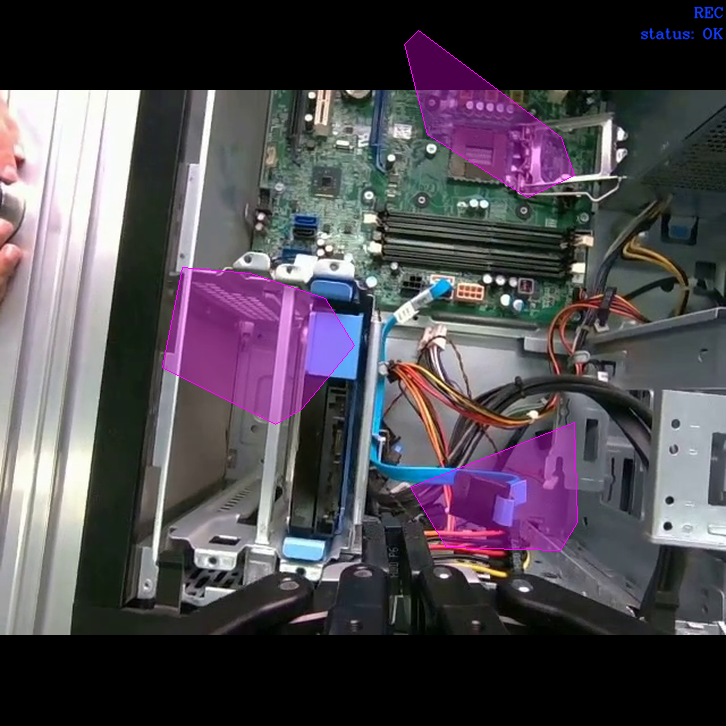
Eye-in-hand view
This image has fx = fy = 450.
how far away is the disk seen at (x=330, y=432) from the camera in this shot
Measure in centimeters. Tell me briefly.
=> Estimated at 19.1cm.
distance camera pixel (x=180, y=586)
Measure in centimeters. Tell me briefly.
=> Depth: 17.3cm.
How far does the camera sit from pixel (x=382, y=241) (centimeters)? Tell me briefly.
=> Around 32.6cm.
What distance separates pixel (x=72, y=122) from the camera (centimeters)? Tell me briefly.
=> Estimated at 36.0cm.
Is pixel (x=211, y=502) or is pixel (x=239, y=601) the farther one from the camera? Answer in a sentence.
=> Pixel (x=211, y=502) lies farther out.
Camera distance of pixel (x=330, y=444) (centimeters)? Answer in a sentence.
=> It's roughly 19.0cm from the lens.
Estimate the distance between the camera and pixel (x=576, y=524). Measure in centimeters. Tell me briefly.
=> About 31.1cm from the camera.
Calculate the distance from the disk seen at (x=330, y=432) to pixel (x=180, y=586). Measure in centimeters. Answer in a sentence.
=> That's roughly 8.3cm.
